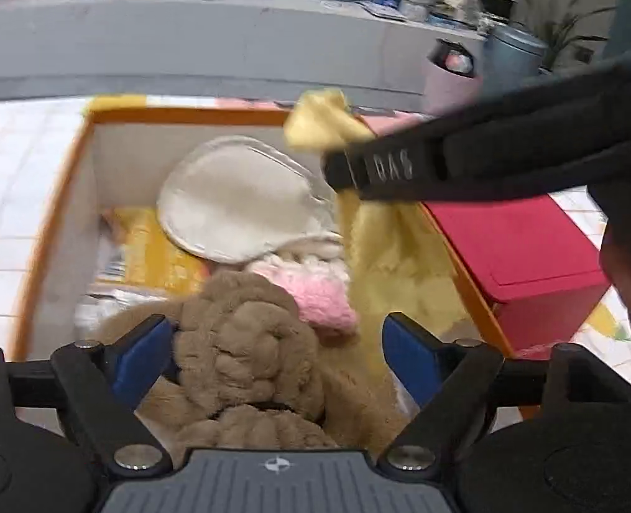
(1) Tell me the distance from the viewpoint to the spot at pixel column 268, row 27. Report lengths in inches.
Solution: It's roughly 59.5 inches from the lens.
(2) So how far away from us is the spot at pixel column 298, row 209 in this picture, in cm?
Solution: It's roughly 36.4 centimetres from the lens.
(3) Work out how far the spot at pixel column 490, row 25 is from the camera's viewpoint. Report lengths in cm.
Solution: About 173.0 centimetres from the camera.
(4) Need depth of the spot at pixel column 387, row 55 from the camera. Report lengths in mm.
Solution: Somewhere near 1672 millimetres.
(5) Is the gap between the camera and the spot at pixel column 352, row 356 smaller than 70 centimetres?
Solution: Yep.
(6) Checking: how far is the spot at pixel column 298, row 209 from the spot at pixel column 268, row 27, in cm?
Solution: Around 139.6 centimetres.
